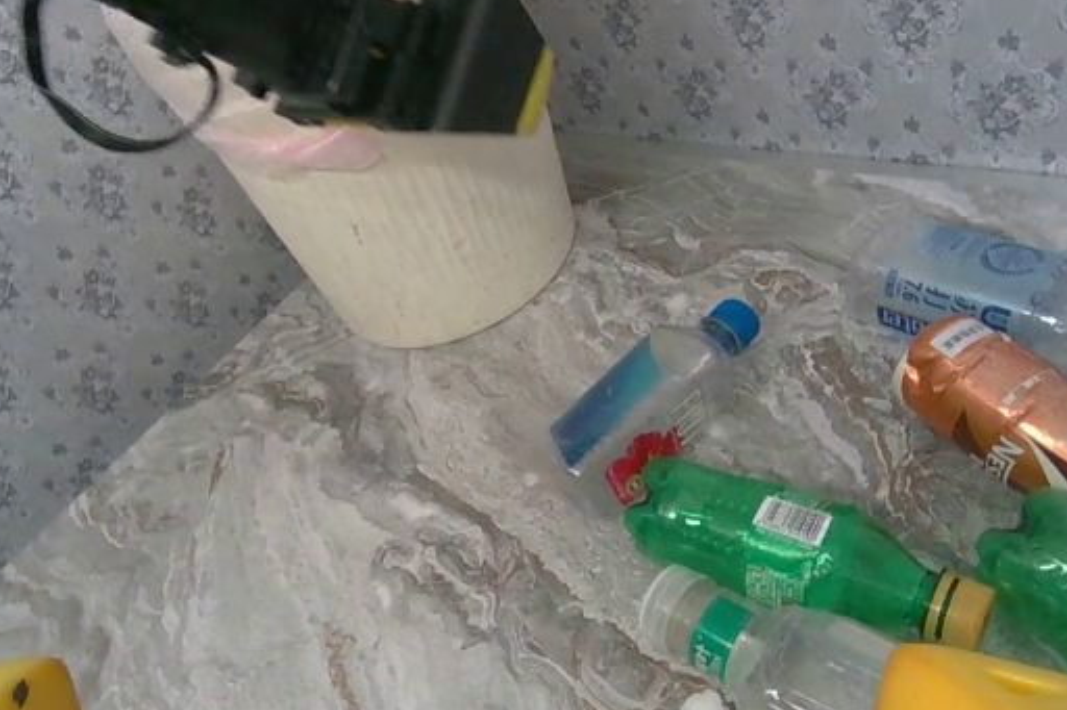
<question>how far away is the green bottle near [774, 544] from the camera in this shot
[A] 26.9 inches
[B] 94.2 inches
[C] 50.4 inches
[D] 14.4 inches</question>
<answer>D</answer>
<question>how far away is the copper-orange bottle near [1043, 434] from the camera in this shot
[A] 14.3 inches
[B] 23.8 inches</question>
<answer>A</answer>
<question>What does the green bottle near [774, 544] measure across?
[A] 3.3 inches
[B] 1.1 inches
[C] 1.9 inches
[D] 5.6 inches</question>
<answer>C</answer>
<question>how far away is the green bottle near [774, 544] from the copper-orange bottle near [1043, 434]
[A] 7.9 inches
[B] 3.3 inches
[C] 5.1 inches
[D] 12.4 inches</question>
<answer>C</answer>
